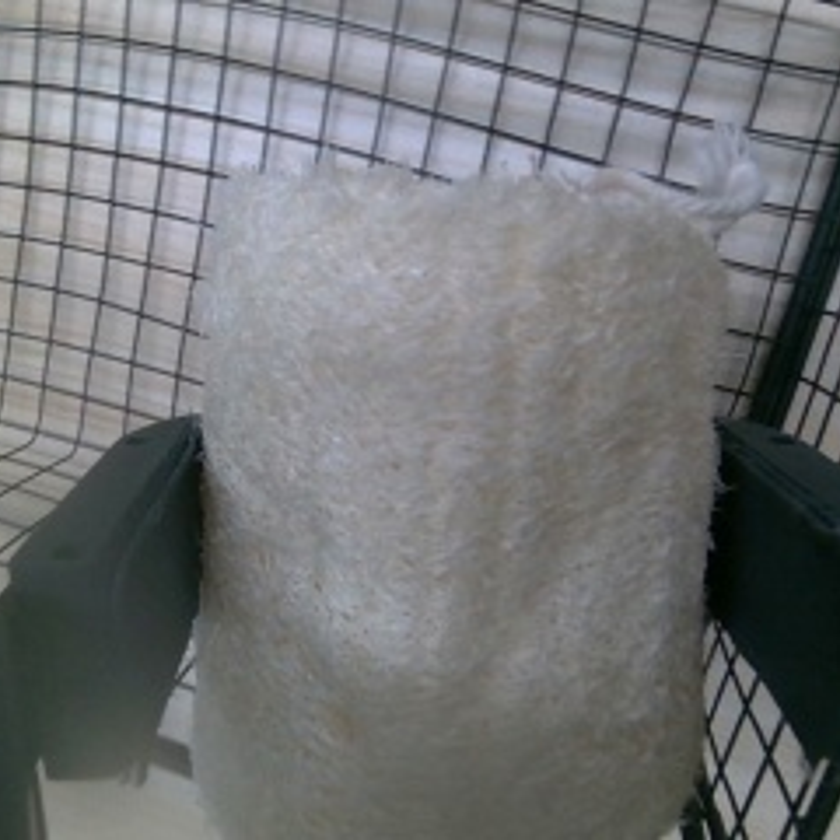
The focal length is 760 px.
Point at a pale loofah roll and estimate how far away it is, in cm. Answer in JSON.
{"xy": [460, 442], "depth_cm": 7.6}
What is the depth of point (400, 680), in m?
0.079
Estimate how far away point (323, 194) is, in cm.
7.8
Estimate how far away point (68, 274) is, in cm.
20.0
